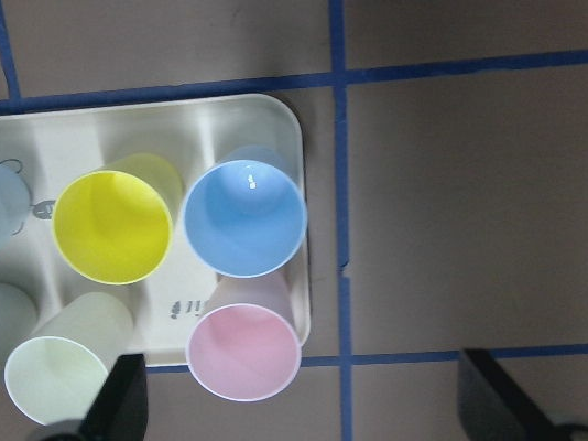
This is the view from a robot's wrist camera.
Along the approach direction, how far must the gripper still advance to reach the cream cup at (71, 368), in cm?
Roughly 19.6 centimeters.
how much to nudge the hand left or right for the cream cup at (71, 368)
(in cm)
15.0 centimeters to the left.
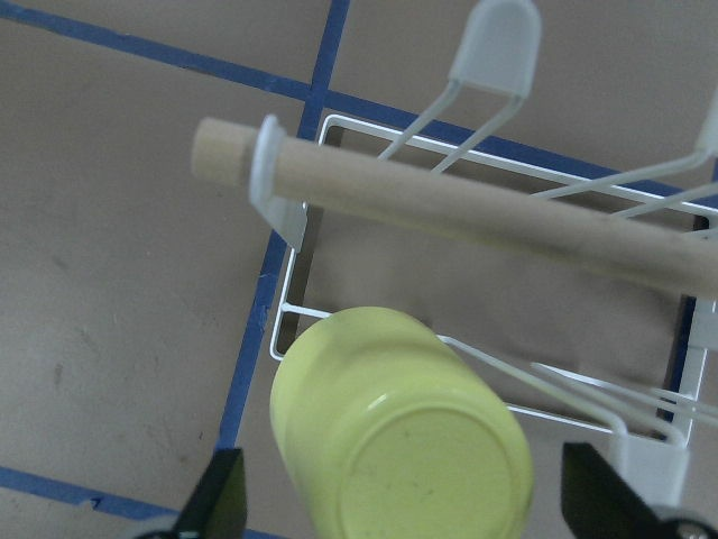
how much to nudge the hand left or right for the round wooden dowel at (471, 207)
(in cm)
1.2 centimeters to the right.
